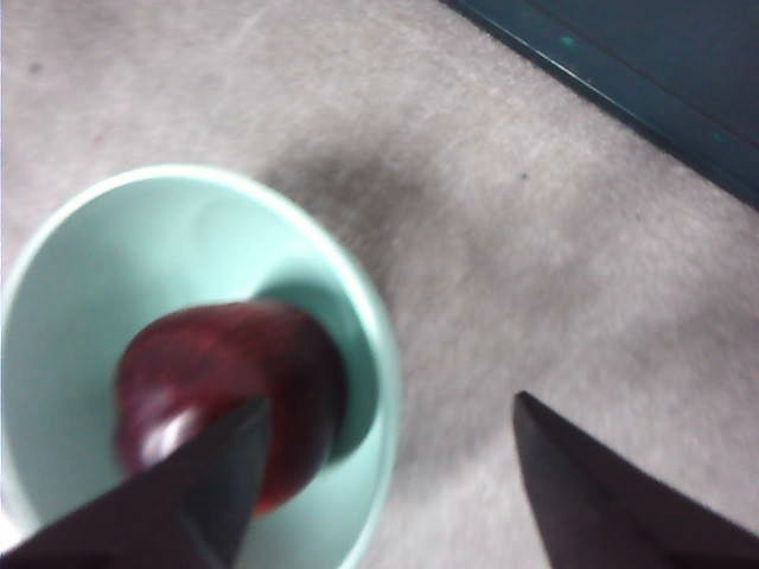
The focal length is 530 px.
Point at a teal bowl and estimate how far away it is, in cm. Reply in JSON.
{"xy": [159, 240], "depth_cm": 15.7}
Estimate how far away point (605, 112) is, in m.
0.156
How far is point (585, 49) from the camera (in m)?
0.153
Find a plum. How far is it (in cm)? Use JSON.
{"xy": [196, 362], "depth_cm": 13.5}
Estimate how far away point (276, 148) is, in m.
0.186
